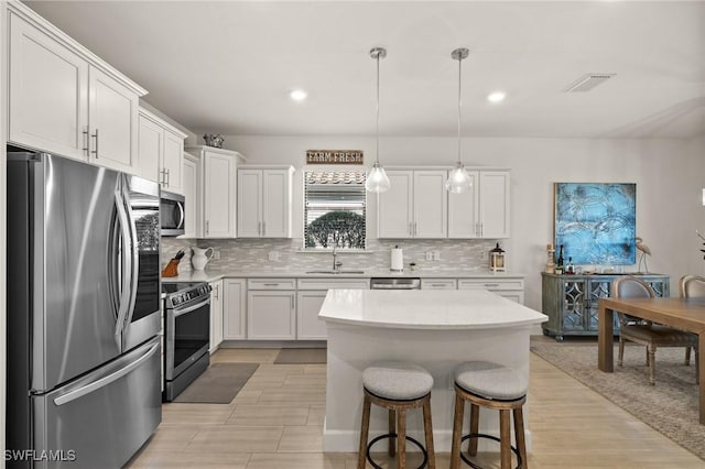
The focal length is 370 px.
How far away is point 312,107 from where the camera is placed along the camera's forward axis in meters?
3.91

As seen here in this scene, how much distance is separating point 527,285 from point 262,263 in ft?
11.9

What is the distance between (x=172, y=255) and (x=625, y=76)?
473 centimetres

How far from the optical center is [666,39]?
101 inches

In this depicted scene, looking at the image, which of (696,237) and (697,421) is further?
(696,237)

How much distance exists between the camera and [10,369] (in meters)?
1.57

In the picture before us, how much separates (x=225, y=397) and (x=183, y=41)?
2.76 metres

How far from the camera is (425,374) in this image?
2.00 meters

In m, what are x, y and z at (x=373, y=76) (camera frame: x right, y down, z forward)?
(0.18, -1.35, 3.15)

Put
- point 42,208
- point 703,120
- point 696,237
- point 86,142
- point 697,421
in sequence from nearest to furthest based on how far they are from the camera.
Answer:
point 42,208, point 86,142, point 697,421, point 703,120, point 696,237

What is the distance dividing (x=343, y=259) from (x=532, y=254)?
2.63 metres

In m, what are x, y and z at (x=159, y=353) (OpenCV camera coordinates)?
(-1.31, 0.81, 2.51)

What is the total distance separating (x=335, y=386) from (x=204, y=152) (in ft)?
10.6

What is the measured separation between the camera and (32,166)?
1.58 meters

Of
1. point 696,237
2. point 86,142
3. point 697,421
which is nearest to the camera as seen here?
point 86,142

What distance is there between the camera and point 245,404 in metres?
2.97

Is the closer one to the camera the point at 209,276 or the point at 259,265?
the point at 209,276

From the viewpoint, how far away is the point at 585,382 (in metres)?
3.39

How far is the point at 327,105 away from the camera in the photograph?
384 centimetres

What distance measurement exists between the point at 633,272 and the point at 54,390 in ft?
20.5

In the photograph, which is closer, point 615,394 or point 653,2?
point 653,2

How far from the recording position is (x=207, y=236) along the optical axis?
4.30 m

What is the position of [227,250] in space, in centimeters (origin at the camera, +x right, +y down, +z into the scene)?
(-167, 21, 494)
